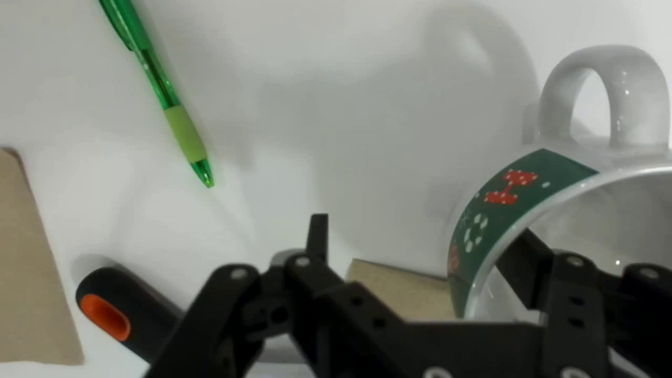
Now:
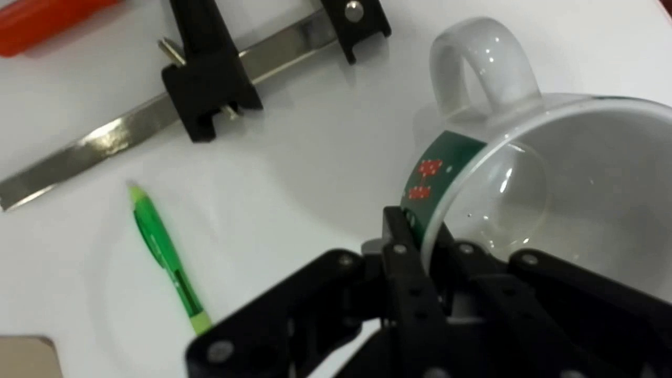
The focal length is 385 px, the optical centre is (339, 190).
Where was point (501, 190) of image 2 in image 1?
out of view
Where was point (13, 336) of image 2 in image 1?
out of view
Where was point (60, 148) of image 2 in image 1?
out of view
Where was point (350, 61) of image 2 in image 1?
out of view
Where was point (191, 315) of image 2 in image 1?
[165, 107]
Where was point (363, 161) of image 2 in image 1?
out of view
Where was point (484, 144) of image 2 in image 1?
moved
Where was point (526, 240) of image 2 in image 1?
out of view
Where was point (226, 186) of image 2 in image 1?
out of view
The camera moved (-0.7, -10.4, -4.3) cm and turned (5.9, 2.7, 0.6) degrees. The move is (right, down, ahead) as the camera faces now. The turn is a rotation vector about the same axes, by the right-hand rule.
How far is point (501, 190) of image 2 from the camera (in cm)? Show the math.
In image 1: out of view, so can't triangulate
Estimated depth ≈ 21.6 cm
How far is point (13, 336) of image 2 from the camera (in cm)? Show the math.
In image 1: out of view, so can't triangulate
Estimated depth ≈ 26.1 cm
